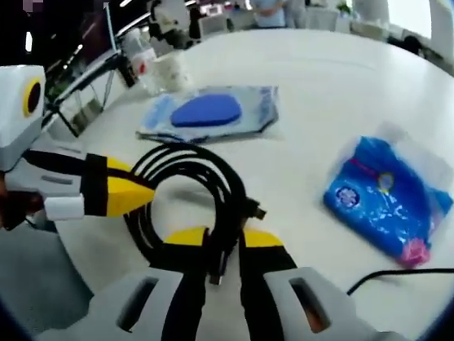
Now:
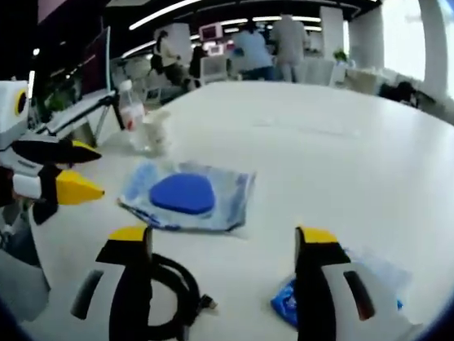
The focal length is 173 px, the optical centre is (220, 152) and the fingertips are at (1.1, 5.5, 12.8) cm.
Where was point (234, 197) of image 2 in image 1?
[260, 103]
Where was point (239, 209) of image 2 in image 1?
[270, 109]
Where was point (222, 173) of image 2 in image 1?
[244, 89]
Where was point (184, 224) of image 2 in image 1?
[212, 134]
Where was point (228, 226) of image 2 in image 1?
[260, 126]
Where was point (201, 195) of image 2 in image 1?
[226, 107]
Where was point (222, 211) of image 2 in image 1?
[250, 116]
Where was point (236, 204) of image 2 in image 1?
[265, 107]
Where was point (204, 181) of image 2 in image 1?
[228, 97]
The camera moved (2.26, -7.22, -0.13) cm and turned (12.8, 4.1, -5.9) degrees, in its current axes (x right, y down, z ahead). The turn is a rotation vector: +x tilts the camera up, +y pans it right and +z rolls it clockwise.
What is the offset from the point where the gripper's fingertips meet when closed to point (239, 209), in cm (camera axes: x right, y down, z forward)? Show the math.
Match in image 1: (270, 109)
Lens distortion: too large to triangulate
Depth by eye ≈ 20.6 cm
Right of the camera ≈ 2.4 cm
Down from the camera ≈ 7.2 cm
Offset = (right, down, depth) − fingertips = (2.4, 7.2, 20.6) − (1.1, 5.5, 12.8) = (1.3, 1.7, 7.8) cm
Would closing now pinch that exact spot? no
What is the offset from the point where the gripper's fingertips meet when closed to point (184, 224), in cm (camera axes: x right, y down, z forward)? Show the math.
Match in image 1: (212, 134)
Lens distortion: too large to triangulate
Depth by eye ≈ 21.0 cm
Right of the camera ≈ -4.8 cm
Down from the camera ≈ 9.5 cm
Offset = (right, down, depth) − fingertips = (-4.8, 9.5, 21.0) − (1.1, 5.5, 12.8) = (-5.9, 4.0, 8.2) cm
Would closing now pinch that exact spot? no
